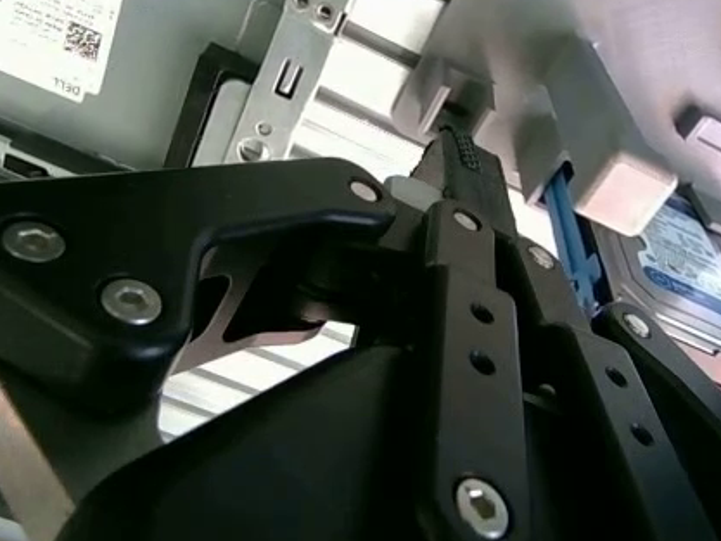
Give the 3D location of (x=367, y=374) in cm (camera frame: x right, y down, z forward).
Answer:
(0.1, 1.3, 8.7)

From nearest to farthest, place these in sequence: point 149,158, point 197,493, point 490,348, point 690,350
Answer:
1. point 197,493
2. point 490,348
3. point 149,158
4. point 690,350

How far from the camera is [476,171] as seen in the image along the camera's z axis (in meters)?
0.15

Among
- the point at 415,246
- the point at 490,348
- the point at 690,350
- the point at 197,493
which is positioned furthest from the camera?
the point at 690,350

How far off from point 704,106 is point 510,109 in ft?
0.34

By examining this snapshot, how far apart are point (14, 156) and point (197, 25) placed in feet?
0.24

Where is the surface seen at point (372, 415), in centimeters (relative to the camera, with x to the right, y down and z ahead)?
(0.2, 1.7, 8.0)

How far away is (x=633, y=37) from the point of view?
331 mm

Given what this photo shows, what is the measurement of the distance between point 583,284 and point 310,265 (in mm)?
192

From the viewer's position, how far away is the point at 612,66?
34.1 cm

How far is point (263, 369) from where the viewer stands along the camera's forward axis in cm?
47.7

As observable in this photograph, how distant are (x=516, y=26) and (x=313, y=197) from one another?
10.58 inches

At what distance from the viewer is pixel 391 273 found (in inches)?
4.36

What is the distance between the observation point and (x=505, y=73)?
0.35 meters

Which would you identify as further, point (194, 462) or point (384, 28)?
point (384, 28)

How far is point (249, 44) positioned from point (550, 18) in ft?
0.63

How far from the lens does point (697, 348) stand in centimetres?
25.5

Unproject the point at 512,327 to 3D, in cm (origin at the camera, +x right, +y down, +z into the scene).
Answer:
(2.1, 0.8, 9.5)

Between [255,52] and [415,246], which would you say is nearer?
[415,246]

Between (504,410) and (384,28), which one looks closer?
(504,410)

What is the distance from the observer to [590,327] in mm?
111

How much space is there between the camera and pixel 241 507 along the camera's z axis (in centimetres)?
6.4

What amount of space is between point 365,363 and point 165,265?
2.7 cm
